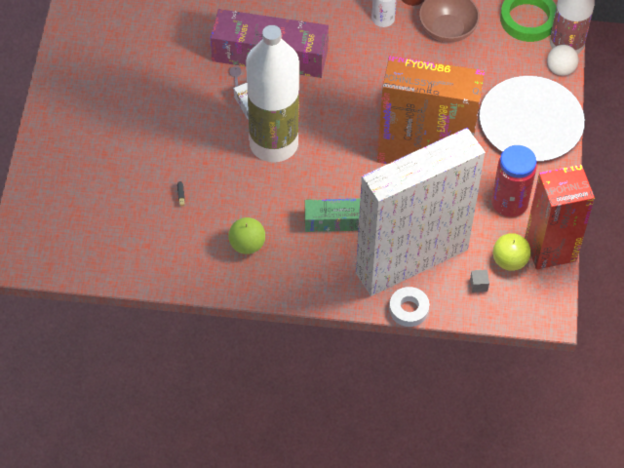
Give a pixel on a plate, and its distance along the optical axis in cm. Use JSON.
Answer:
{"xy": [532, 116], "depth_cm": 297.0}

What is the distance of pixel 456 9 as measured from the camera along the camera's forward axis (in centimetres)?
309.0

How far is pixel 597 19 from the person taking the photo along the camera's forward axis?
4267 millimetres

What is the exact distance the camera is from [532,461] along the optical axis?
11.866 feet

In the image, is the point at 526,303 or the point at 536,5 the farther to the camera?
the point at 536,5

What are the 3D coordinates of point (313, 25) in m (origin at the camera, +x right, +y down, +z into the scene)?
(0.003, -0.380, 2.992)

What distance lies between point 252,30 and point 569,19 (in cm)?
57.6

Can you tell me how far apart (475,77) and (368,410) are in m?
1.156

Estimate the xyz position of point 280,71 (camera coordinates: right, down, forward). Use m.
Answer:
(-0.052, -0.269, 2.712)

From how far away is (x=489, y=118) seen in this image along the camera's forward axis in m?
2.956

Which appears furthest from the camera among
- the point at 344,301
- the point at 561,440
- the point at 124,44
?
the point at 561,440

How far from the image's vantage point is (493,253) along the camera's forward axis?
9.129ft

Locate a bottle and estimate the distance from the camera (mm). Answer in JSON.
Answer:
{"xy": [273, 97], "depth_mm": 2755}

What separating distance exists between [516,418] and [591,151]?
76.5cm

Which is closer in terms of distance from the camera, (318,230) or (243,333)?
(318,230)

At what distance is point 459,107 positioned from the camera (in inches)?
107.77

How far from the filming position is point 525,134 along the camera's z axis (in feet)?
9.677

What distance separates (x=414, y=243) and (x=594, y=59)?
5.491 ft

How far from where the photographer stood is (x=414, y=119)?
278.9 cm
